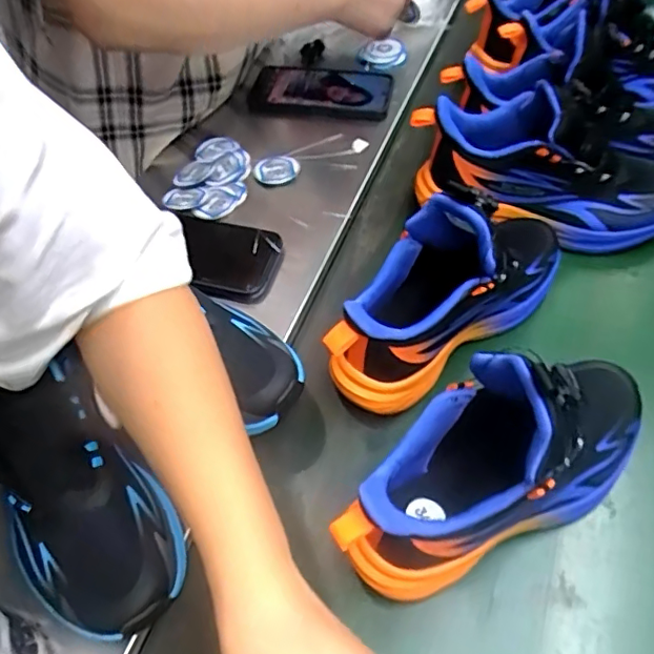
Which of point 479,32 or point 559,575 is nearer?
point 559,575

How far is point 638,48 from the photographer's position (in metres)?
0.640

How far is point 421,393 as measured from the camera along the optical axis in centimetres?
46.9

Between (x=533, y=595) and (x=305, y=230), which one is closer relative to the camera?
(x=533, y=595)

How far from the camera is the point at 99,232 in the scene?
28.3 centimetres

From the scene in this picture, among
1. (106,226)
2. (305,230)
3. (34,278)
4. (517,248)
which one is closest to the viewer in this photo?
(34,278)

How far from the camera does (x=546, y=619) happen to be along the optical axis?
0.384 metres

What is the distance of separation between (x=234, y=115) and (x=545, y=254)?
1.406 ft

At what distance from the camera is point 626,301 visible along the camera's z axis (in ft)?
1.799

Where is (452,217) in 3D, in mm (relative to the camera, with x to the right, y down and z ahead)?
(92, -80, 427)

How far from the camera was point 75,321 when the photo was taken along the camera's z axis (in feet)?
0.971

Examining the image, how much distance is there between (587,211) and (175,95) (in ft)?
1.493

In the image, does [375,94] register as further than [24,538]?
Yes

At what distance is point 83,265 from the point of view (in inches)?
11.15

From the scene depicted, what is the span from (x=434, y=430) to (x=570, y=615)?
0.152 meters

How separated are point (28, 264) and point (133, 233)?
0.191 ft

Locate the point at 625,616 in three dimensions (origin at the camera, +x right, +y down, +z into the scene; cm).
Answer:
(19.4, 18.8, 38.1)

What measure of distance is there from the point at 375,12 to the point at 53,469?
48.9 cm

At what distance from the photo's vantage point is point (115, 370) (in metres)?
0.304

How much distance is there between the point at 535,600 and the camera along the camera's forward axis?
39.2 cm

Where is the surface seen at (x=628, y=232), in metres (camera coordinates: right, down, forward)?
(0.284, -0.089, 0.551)

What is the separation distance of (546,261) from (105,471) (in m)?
0.391

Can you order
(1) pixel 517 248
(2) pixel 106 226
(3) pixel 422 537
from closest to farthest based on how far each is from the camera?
1. (2) pixel 106 226
2. (3) pixel 422 537
3. (1) pixel 517 248
